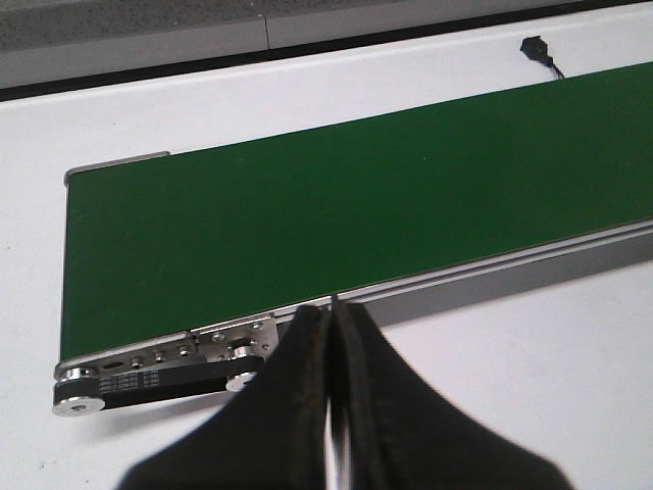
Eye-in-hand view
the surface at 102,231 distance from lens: 35.2 cm
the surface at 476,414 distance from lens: 34.3 cm
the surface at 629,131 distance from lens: 39.8 cm
